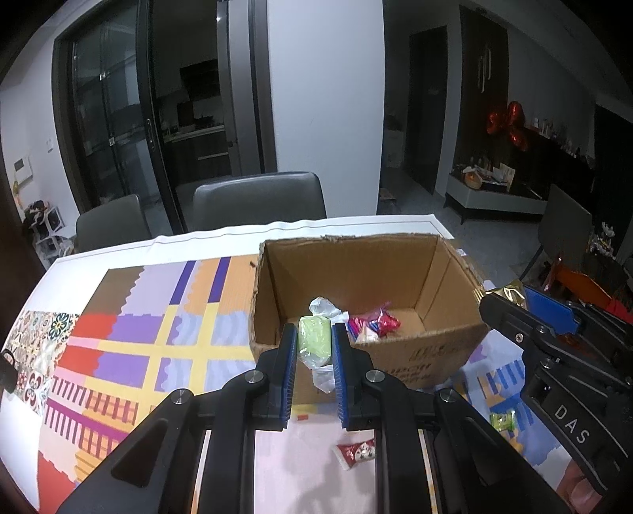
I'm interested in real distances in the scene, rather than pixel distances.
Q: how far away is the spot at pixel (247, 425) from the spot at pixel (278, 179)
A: 0.640 m
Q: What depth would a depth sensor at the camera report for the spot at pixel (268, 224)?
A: 0.616 m
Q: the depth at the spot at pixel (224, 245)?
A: 0.556 m
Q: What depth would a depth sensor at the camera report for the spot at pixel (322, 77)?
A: 0.937 m
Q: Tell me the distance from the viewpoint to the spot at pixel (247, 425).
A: 0.054 m
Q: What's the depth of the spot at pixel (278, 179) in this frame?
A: 0.623 m
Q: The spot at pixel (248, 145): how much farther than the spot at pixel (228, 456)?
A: 1.230 m
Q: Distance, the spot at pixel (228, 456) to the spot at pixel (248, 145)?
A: 1.498 m
